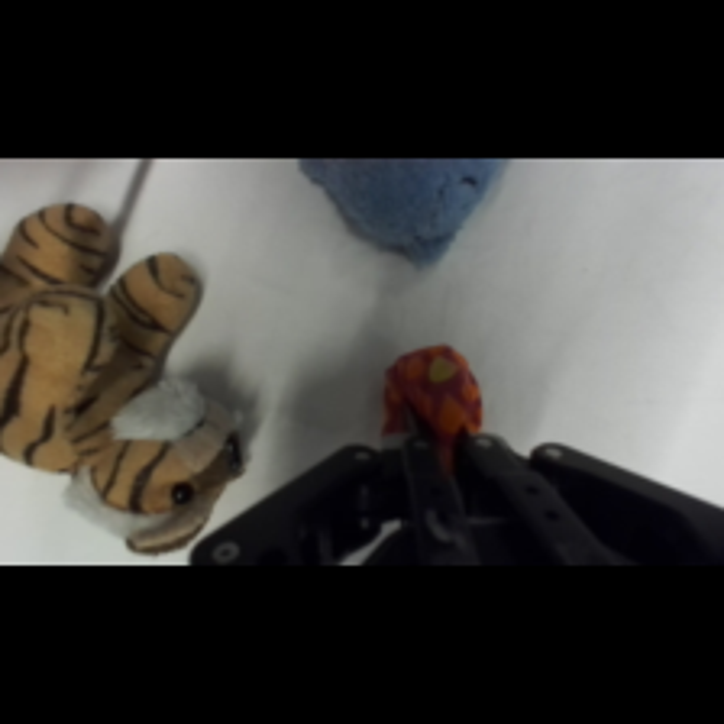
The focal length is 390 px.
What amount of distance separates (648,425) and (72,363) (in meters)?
0.283

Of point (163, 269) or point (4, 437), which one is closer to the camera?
point (4, 437)

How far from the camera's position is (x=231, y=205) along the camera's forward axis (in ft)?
0.596

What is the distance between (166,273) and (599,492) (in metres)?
0.169

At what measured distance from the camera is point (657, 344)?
226 millimetres

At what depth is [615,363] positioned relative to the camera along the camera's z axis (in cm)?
22.3

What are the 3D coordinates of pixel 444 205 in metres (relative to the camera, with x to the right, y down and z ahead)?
(0.033, -0.065, 0.157)

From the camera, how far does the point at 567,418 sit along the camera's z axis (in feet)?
0.726

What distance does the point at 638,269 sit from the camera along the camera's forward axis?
22.0 cm

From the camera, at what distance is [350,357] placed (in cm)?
19.7

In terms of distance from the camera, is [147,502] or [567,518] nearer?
[567,518]

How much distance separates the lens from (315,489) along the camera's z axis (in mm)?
99

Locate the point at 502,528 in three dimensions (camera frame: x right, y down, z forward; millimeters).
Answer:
(31, 36, 87)

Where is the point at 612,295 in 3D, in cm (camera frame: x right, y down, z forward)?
(13.9, -4.0, 21.8)

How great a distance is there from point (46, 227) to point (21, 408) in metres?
0.075

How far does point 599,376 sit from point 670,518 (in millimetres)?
149

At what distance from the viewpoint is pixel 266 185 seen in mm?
183

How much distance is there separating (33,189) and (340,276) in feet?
0.449

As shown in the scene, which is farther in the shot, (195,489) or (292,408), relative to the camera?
(292,408)

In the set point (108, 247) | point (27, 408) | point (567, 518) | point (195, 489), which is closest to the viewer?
point (567, 518)

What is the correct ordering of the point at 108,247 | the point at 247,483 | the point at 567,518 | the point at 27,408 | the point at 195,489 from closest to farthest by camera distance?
the point at 567,518 → the point at 27,408 → the point at 195,489 → the point at 108,247 → the point at 247,483

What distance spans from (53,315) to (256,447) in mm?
104

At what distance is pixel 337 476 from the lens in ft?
0.342
